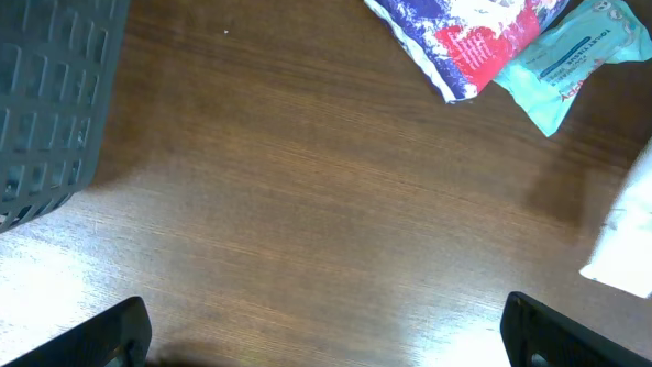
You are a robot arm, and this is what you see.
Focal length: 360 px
- How far is the spot at pixel (x=205, y=119) from where the picture was taken? Measure in cm.
- 35 centimetres.
- How far back from the lens is the spot at pixel (x=112, y=26)? Measure in cm.
- 31 centimetres.
- Compute the depth of the spot at pixel (x=411, y=292) in camera coordinates. Measure in cm.
- 37 centimetres.
- How far does the spot at pixel (x=293, y=64) sit from the spot at pixel (x=411, y=292)? Measure in cm.
- 26 centimetres.
- The spot at pixel (x=195, y=15) — depth? Measure in cm.
- 34 centimetres.
- How far is the spot at pixel (x=293, y=64) from me, looking through this camera? Measure in cm.
- 35 centimetres.
